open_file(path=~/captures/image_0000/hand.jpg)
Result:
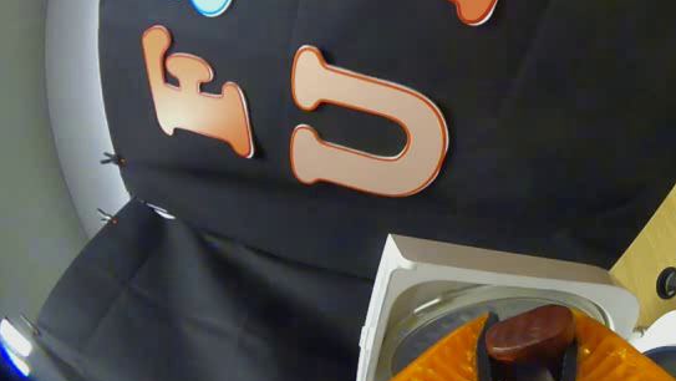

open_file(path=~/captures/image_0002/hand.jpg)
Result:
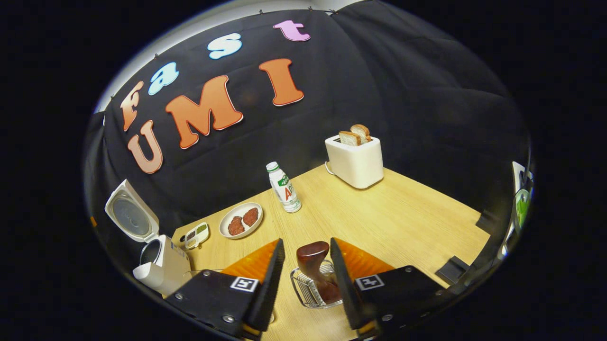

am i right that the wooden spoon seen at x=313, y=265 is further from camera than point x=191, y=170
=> No
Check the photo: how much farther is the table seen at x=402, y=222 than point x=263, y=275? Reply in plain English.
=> 0.220 m, approximately.
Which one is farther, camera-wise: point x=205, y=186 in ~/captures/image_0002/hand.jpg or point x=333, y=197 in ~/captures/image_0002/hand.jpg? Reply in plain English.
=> The farther one is point x=205, y=186 in ~/captures/image_0002/hand.jpg.
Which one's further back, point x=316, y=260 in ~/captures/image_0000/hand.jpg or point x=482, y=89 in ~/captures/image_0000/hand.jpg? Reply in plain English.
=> Point x=316, y=260 in ~/captures/image_0000/hand.jpg is farther.
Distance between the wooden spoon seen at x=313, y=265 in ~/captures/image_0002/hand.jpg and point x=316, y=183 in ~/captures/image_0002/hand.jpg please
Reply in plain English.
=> Estimated: 0.495 m.
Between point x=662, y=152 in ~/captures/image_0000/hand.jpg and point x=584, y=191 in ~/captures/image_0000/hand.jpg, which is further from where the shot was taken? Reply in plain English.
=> Point x=584, y=191 in ~/captures/image_0000/hand.jpg is the more distant one.
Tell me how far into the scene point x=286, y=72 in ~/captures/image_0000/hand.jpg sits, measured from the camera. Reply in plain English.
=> 0.730 m or so.
